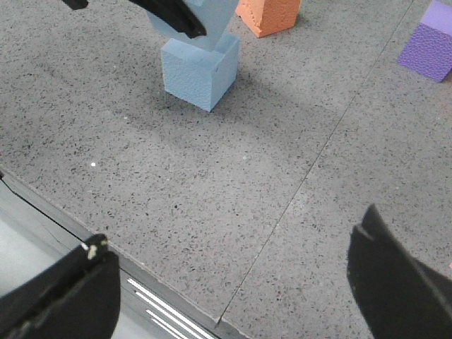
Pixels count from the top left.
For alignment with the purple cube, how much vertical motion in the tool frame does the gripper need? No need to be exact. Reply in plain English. Relative to where the jaws point in the wrist view, the purple cube is 4 cm up.
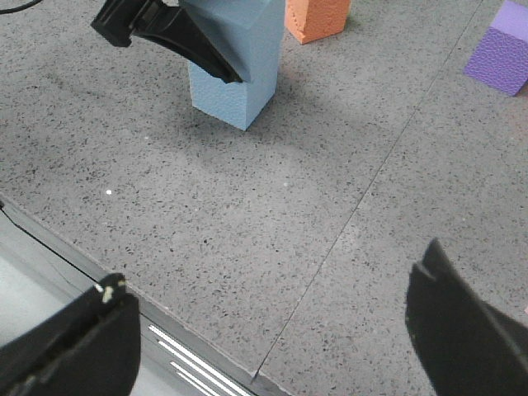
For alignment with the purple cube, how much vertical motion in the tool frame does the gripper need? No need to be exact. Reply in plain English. Relative to where the jaws point in the wrist view, the purple cube is 4 cm up.
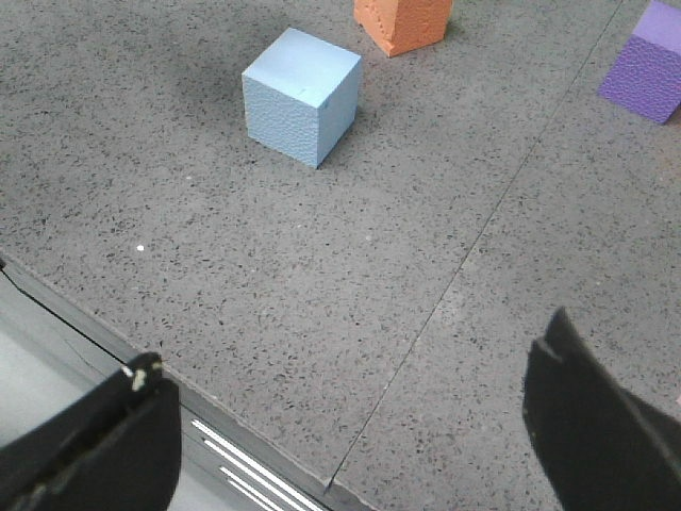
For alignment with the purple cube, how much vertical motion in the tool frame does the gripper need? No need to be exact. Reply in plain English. Relative to where the jaws point in the wrist view, the purple cube is 4 cm up.
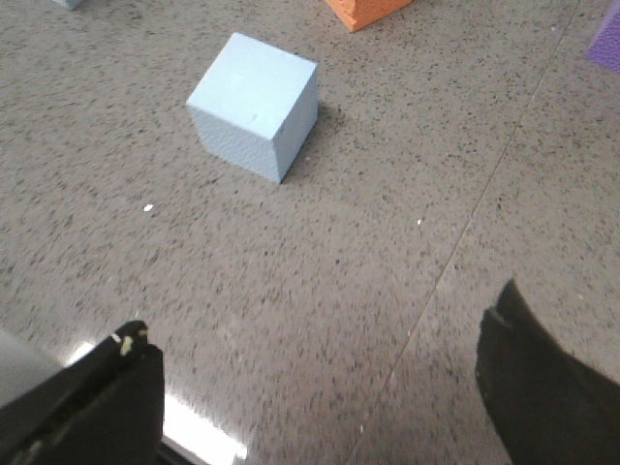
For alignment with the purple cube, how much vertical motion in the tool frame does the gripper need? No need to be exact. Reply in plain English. Relative to where the jaws point in the wrist view, the purple cube is 6 cm up.
